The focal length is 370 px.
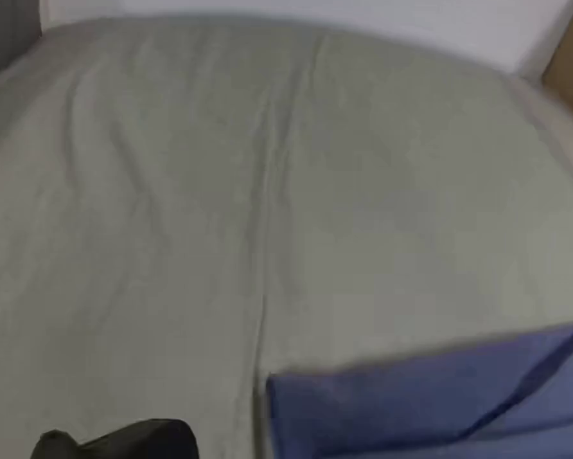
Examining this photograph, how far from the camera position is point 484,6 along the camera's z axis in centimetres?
81.8

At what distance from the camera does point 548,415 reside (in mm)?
207

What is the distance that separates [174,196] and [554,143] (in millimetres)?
695

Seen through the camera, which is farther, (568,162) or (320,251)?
(568,162)

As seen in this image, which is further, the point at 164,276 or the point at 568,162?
the point at 568,162

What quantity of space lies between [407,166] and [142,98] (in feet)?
1.202

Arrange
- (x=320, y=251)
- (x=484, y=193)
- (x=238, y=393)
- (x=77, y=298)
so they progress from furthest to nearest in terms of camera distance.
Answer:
(x=484, y=193)
(x=320, y=251)
(x=77, y=298)
(x=238, y=393)

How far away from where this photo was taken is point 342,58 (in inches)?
26.28

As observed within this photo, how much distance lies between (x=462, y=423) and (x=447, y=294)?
0.118 meters

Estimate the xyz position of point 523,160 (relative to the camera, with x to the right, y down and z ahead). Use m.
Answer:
(0.375, -0.121, 0.496)

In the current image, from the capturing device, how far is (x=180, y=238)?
1.017ft

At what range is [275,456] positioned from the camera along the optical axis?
0.196m

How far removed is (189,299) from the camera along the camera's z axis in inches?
10.59

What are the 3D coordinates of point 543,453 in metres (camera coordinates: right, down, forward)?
(0.178, 0.168, 0.185)

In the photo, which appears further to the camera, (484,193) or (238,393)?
(484,193)

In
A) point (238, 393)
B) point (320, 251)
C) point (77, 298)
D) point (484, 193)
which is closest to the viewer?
point (238, 393)

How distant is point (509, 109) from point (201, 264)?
71.3cm

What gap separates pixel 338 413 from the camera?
21.6 cm

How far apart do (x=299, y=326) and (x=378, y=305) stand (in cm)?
6.7

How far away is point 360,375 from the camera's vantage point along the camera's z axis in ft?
0.773

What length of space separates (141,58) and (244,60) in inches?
7.25

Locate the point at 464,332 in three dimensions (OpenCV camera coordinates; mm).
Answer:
(143, 85, 265)

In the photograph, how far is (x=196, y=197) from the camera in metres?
0.346
